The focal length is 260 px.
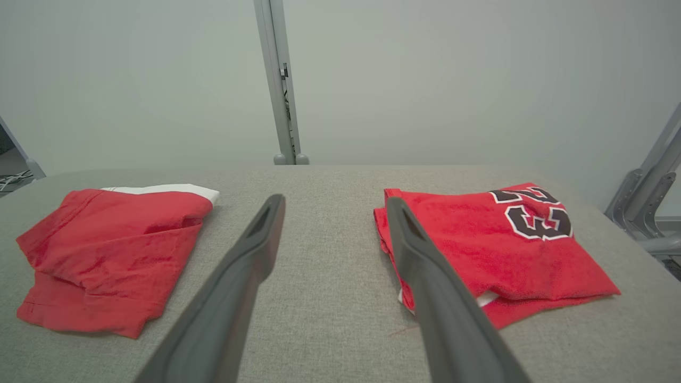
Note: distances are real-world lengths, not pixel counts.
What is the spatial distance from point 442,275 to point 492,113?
0.741m

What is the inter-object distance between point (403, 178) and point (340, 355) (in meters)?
0.291

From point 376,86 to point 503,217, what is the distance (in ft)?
1.621

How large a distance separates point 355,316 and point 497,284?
4.90 inches

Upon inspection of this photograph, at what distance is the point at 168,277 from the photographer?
25.1 centimetres

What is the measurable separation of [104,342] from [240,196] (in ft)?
0.739

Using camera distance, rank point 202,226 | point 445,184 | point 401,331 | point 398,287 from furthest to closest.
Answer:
point 445,184 → point 202,226 → point 398,287 → point 401,331

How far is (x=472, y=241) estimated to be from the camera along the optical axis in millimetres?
258

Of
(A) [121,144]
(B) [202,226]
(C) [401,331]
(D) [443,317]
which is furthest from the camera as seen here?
(A) [121,144]

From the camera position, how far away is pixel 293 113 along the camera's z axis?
2.406ft

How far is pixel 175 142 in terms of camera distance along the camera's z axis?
0.817 metres

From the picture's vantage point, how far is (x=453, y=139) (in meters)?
0.726

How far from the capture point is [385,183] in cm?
41.8

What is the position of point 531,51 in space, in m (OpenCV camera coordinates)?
(0.447, -0.316, 0.588)

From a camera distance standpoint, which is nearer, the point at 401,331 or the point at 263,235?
the point at 263,235

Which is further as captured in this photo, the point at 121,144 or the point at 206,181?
the point at 121,144

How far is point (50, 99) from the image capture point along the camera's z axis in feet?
2.519

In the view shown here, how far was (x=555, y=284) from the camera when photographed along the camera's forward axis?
0.237 m

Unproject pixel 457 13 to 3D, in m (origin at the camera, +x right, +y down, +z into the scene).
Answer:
(0.262, -0.385, 0.565)

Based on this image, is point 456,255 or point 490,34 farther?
point 490,34

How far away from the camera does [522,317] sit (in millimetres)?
221

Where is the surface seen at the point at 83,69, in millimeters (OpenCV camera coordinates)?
(-729, -338, 708)

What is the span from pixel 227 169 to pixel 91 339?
0.312 meters
